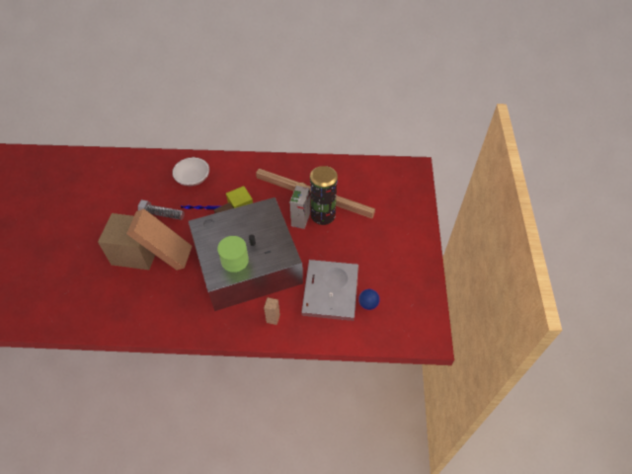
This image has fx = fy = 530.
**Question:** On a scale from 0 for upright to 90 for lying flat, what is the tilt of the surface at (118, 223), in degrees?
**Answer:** 90

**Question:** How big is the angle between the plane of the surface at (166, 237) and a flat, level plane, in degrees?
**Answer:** 56

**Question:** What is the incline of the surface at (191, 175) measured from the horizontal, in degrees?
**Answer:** 1

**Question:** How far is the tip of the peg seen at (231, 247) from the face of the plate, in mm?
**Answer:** 43

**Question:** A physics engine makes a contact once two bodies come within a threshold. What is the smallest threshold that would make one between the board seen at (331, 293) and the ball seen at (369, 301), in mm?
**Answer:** 6

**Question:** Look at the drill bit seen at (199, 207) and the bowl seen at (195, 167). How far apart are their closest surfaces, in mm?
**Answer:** 48

